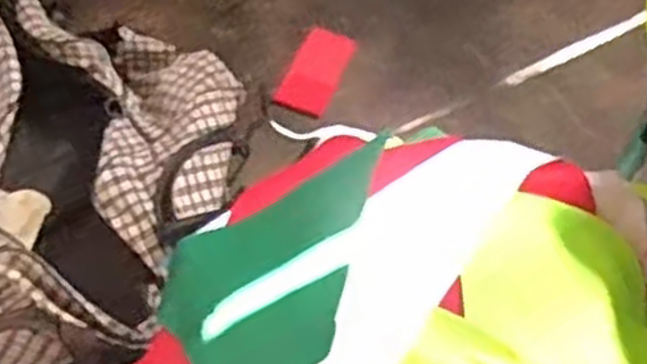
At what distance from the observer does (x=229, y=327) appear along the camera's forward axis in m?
0.631

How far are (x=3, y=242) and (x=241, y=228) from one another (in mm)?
380

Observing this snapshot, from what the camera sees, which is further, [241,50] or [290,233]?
[241,50]

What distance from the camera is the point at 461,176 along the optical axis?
672 mm

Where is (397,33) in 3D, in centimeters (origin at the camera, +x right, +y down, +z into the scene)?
(10.0, -20.0, 125.0)

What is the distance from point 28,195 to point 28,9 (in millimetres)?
223

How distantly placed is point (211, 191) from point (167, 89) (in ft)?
0.555

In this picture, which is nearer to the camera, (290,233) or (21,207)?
(290,233)

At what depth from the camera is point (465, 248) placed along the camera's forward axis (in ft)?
2.077

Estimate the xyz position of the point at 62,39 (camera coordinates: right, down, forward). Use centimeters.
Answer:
(-30.7, -16.8, 109.3)

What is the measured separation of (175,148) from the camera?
103.6cm

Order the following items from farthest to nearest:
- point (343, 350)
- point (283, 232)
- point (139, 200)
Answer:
1. point (139, 200)
2. point (283, 232)
3. point (343, 350)

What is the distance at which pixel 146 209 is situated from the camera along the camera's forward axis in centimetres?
98.1

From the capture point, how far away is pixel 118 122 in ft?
3.512

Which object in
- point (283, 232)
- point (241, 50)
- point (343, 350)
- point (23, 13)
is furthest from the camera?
point (241, 50)

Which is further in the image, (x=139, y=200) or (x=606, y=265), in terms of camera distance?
(x=139, y=200)

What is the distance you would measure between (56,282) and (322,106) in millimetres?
407

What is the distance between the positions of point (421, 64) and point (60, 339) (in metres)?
0.581

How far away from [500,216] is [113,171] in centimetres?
50.8

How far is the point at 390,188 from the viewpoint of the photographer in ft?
2.191

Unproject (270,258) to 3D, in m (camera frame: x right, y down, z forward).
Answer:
(-0.038, 0.055, 0.676)

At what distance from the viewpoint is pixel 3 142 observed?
1.050 meters

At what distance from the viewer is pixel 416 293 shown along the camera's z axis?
62.2 cm
